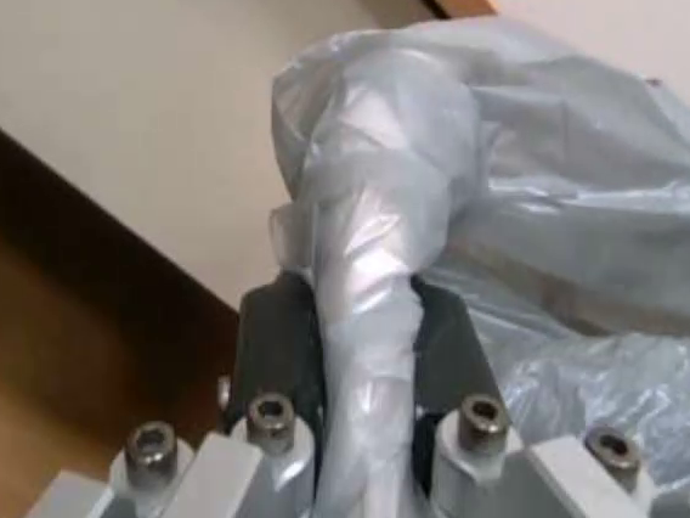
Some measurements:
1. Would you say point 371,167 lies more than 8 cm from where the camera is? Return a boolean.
True
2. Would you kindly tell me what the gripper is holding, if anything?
A translucent grey plastic bag
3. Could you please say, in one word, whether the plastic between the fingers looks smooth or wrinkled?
Wrinkled
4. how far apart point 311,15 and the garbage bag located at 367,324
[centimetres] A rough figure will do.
Just about 15 cm.
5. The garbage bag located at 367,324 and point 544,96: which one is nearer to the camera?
The garbage bag located at 367,324 is in front.
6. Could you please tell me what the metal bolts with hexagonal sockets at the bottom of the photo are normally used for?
Fastening parts together
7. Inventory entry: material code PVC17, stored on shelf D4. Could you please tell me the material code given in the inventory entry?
The material code in the entry is PVC17.
